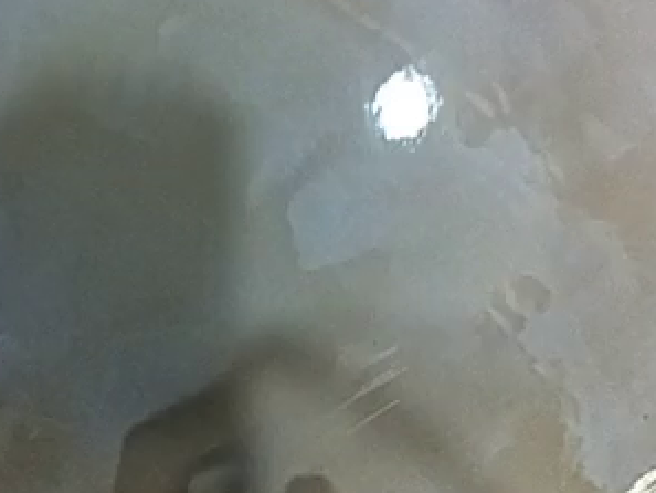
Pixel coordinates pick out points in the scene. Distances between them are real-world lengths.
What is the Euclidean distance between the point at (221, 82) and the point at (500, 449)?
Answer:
Approx. 7.1 cm
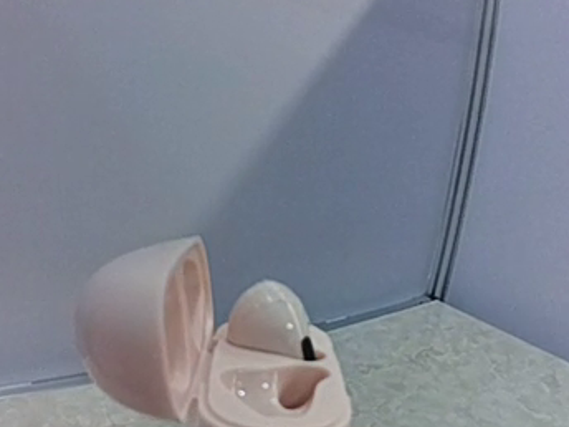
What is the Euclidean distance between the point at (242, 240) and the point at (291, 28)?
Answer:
Approx. 29.0 cm
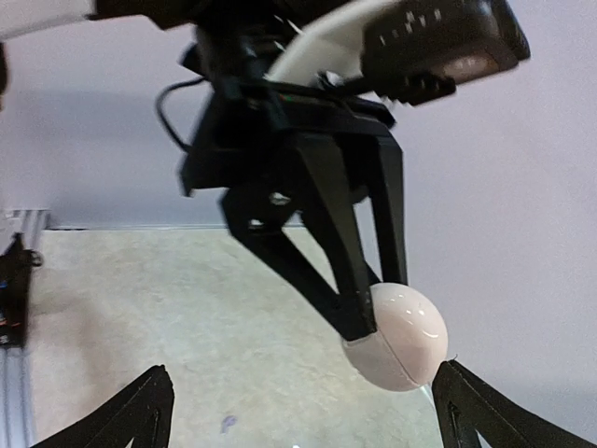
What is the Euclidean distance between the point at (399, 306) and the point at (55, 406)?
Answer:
Approx. 48.9 cm
